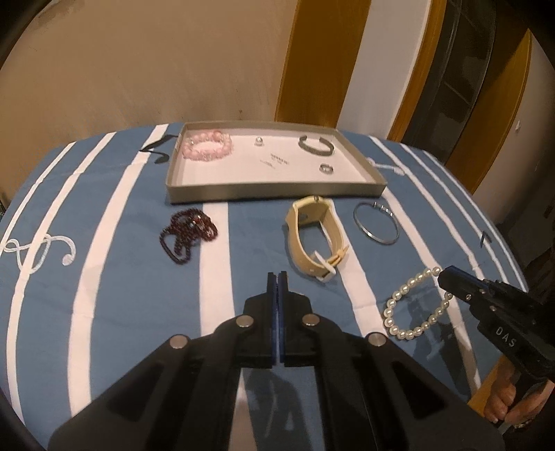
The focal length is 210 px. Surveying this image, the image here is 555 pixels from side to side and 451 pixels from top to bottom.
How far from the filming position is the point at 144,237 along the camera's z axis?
0.621ft

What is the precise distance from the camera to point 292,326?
0.260 feet

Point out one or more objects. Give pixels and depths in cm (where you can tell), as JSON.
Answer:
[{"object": "cuff", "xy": [316, 146], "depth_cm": 38.5}, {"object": "dark red bead string", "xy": [187, 232]}, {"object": "ring", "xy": [327, 168]}, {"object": "pearl bead", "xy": [257, 141], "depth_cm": 34.2}, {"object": "thin silver bangle", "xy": [376, 224]}, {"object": "pink bead bracelet", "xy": [208, 147]}]

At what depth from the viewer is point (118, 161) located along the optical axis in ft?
0.887

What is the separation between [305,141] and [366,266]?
11.04 inches

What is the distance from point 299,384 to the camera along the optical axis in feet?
0.414

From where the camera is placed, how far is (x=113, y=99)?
31.9 cm

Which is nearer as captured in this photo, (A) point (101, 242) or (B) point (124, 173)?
(A) point (101, 242)

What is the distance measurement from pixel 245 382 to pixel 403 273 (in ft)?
0.659

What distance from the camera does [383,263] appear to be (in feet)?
0.718

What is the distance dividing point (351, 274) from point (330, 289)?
3.1cm

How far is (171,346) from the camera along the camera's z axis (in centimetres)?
6.0

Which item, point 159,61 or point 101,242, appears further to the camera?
point 159,61

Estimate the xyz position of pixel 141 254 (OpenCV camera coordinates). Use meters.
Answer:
(-0.132, 0.027, 0.176)

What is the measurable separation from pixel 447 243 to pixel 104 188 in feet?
1.739

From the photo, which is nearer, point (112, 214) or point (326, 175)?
point (112, 214)

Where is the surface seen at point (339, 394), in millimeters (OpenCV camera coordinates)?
(17, 47, 43)

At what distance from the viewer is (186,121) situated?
429 mm
